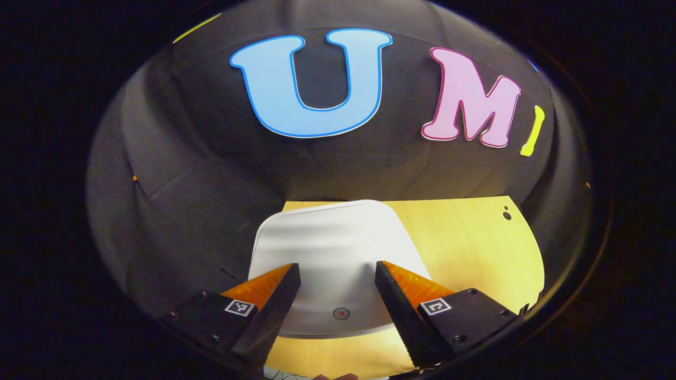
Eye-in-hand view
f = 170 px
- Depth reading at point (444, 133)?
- ~356 mm
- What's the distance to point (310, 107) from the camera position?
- ~319 mm
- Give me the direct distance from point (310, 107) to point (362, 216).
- ~278 mm
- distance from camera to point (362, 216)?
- ~244 mm
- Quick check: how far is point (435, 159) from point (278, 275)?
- ~512 mm
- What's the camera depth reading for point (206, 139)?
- ~365 mm
